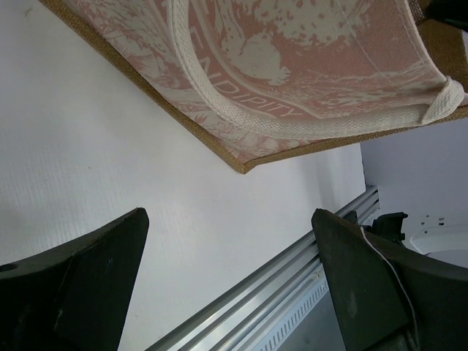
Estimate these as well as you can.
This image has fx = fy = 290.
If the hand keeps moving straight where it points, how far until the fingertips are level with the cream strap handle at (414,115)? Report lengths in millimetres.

I'd say 74 millimetres.

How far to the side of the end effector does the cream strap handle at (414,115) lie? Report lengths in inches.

5 inches to the right, roughly.

